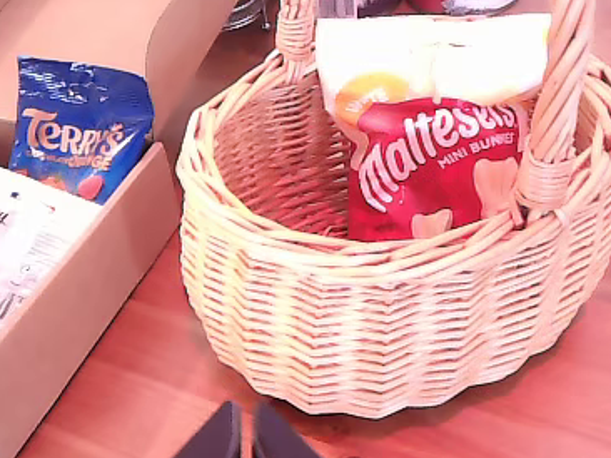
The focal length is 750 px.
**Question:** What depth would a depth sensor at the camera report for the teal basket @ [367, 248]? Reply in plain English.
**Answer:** This photo doesn't show any teal basket.

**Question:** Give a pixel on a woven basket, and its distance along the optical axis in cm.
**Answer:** [406, 315], 31.0 cm

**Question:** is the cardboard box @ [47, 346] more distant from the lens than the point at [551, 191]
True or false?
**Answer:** true

